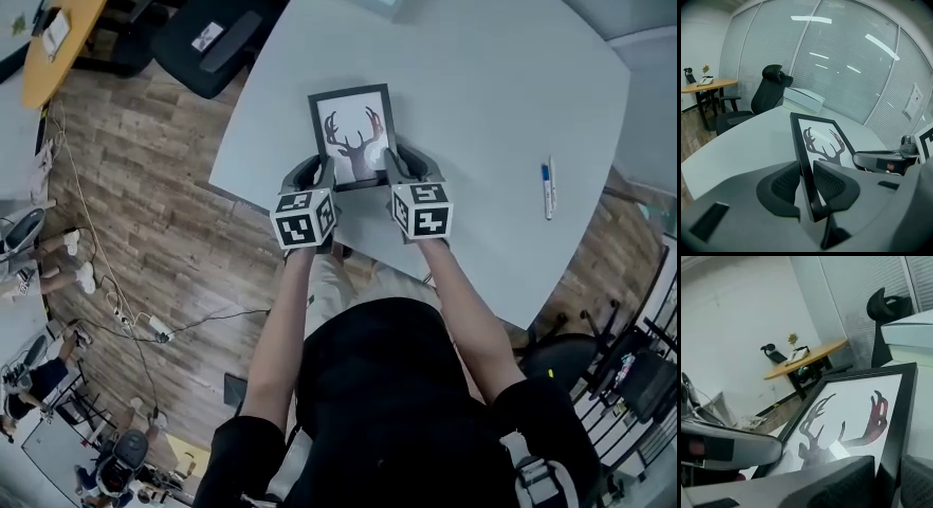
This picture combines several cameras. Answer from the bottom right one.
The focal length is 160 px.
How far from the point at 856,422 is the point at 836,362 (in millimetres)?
2585

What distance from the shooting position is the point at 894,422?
11.1 cm

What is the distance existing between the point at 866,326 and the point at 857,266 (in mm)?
533

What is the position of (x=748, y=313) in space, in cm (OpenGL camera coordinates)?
(-104.7, 111.5, -276.6)

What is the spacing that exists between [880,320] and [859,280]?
501 millimetres

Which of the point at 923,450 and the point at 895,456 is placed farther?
the point at 923,450

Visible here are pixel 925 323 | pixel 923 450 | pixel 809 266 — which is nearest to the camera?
pixel 923 450

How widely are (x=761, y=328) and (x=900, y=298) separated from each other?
2512mm

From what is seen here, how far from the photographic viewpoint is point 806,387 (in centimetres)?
301.7

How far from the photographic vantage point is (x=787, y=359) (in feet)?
9.347

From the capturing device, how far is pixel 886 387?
0.141 meters

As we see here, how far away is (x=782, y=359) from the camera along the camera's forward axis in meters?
2.791

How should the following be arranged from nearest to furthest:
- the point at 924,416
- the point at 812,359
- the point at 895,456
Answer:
the point at 895,456 → the point at 924,416 → the point at 812,359

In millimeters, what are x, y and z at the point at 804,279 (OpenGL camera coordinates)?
(-146, 1532, -2297)

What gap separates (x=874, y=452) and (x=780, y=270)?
3270mm

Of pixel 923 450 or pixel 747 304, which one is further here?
pixel 747 304

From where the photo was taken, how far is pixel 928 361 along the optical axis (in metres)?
0.323

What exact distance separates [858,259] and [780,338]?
2056 millimetres

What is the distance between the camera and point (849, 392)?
175 millimetres

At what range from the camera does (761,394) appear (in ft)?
10.138

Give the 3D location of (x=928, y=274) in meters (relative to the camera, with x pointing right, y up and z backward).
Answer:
(0.557, 0.584, -0.549)

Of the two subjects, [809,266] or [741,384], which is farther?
[741,384]

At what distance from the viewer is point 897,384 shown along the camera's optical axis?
0.436 feet
